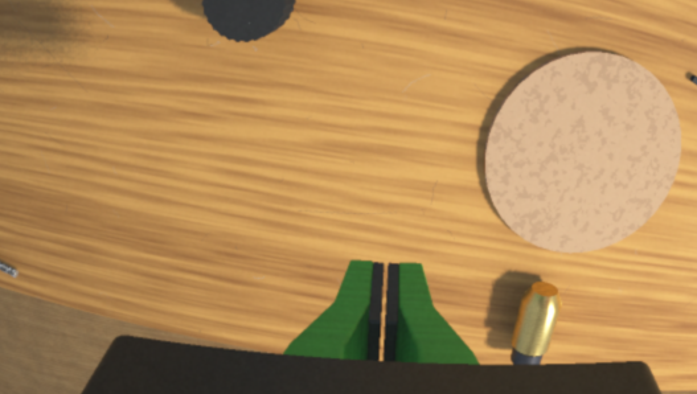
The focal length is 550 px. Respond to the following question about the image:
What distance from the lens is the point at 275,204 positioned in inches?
10.27

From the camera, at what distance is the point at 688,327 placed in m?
0.275

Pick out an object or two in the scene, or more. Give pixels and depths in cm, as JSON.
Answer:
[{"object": "coaster", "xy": [582, 151], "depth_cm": 23.4}, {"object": "plug", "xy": [534, 323], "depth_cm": 25.5}]

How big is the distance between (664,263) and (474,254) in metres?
0.109

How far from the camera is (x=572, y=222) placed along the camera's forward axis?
0.817ft

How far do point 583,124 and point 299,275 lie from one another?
0.157m

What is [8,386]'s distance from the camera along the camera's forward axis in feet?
5.013

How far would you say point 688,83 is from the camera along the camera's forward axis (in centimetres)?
22.0

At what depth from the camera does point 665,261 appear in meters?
0.259

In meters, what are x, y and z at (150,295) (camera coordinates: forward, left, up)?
(0.290, 0.112, -0.056)

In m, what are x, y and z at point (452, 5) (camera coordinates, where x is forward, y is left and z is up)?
(0.217, -0.044, 0.081)

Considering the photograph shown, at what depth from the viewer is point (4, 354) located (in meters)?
1.464

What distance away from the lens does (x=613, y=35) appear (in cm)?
21.5
